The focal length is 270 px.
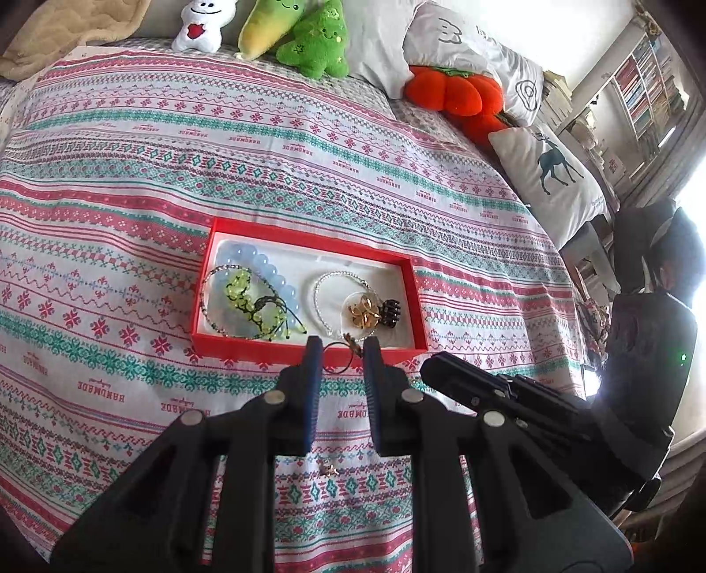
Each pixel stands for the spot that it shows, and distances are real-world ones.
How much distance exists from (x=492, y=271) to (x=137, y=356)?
47.7cm

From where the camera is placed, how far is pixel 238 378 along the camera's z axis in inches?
7.25

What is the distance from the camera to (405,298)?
24.2cm

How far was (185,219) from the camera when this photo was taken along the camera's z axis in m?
0.220

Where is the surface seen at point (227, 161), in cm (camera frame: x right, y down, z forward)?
(-12.3, -12.4, 25.5)

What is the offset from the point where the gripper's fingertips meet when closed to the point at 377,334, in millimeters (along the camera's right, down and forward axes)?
(30, 13, 91)

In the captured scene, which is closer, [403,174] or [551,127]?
[403,174]

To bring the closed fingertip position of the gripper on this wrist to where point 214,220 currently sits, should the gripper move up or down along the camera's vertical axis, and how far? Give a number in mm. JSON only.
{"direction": "up", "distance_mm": 77}

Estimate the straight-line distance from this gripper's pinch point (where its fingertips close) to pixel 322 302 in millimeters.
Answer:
85

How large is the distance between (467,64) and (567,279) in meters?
0.702

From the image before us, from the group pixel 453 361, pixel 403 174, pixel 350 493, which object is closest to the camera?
pixel 453 361

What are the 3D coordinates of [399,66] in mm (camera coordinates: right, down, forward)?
(157, -573, 562)

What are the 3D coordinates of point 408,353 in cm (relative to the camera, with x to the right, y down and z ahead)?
(5.3, 5.9, 20.3)

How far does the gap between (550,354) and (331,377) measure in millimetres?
381

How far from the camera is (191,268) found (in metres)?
0.211

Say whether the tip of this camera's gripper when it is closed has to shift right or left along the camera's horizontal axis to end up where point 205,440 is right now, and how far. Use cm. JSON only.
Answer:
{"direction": "left", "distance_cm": 3.7}

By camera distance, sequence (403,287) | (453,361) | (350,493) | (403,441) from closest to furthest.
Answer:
(403,441), (453,361), (350,493), (403,287)

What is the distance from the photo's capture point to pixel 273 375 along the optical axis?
198 millimetres

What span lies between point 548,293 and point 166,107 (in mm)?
696

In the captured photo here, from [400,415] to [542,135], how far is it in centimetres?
96.1

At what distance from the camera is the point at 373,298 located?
0.236 meters

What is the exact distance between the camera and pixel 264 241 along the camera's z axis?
0.682 feet

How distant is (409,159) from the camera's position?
1.321 feet

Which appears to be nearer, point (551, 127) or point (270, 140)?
point (270, 140)

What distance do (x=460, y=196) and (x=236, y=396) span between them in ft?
1.480

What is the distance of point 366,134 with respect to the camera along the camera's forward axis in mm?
381
